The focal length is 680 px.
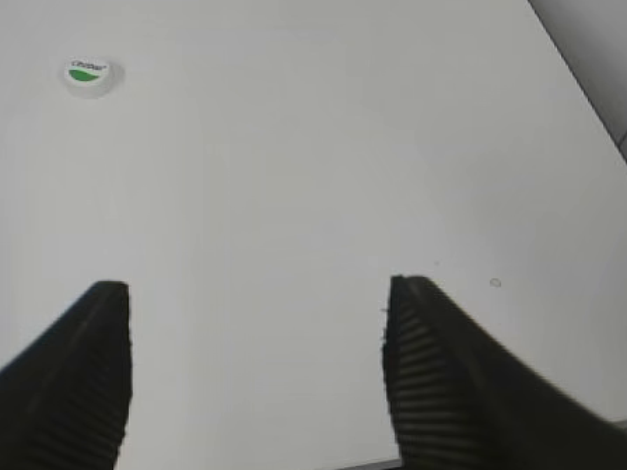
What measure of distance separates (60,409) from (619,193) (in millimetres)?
425

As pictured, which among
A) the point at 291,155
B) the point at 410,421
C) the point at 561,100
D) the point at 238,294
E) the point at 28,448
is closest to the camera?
the point at 28,448

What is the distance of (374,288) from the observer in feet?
1.280

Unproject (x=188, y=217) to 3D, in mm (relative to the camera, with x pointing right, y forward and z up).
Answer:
(-74, 404, 10)

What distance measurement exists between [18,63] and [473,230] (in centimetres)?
32.3

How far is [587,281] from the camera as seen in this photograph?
40.6cm

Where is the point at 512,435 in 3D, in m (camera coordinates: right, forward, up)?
(0.021, 0.077, -0.021)

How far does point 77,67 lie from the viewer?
45.1 centimetres

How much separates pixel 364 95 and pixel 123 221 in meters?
0.186

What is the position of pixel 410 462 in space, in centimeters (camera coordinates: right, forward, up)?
(1.5, 11.1, -3.5)

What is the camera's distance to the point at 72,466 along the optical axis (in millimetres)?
87

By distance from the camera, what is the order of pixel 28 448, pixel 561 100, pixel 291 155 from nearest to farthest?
1. pixel 28 448
2. pixel 291 155
3. pixel 561 100

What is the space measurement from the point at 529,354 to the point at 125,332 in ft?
1.006

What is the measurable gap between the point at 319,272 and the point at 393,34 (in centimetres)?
21.4

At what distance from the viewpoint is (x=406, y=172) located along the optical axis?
438mm

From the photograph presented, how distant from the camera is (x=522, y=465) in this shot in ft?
0.232

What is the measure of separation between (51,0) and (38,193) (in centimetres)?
18.1

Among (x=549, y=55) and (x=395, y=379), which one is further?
(x=549, y=55)

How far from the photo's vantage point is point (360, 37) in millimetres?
504

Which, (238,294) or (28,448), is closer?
(28,448)

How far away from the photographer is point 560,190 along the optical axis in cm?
44.0

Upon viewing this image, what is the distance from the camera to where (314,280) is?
38.9cm

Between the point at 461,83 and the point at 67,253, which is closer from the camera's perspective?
the point at 67,253
